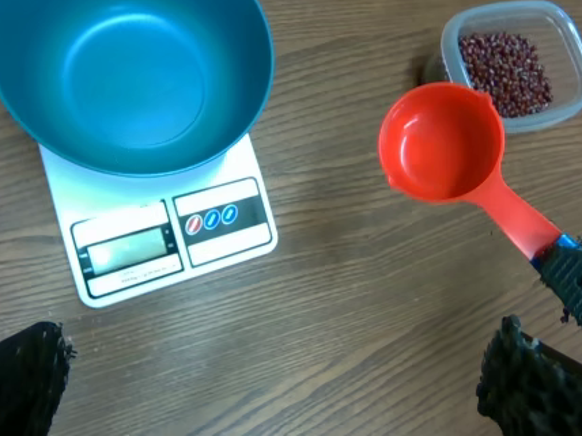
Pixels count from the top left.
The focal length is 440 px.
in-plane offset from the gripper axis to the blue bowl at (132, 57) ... 11 centimeters left; 2 centimeters up.
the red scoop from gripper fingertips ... 19 centimeters.
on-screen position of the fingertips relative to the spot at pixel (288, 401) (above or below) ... Above.
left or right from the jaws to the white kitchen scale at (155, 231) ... Left.
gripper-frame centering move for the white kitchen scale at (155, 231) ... 9 centimeters left; 10 centimeters down.
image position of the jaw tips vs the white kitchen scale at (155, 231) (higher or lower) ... Lower.
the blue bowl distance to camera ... 33 centimeters.
